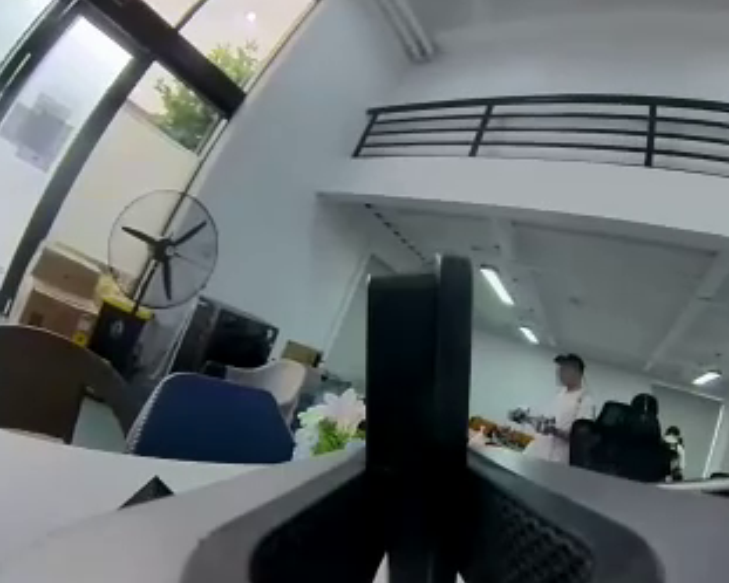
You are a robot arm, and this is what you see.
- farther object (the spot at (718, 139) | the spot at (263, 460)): The spot at (718, 139).
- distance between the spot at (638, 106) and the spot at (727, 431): 5.85 m.
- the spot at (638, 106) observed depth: 2.20 m.
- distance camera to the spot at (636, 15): 2.39 m.
